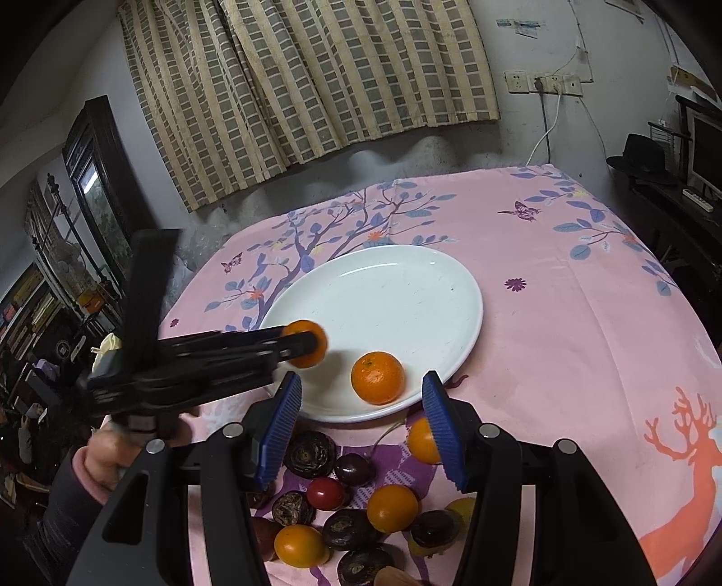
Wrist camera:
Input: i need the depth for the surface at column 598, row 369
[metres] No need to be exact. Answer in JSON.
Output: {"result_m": 0.18}
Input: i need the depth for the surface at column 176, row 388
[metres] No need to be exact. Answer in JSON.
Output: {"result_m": 0.12}
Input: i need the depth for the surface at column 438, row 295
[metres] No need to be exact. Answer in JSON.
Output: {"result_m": 0.32}
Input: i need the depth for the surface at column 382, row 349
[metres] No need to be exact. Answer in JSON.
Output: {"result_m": 0.29}
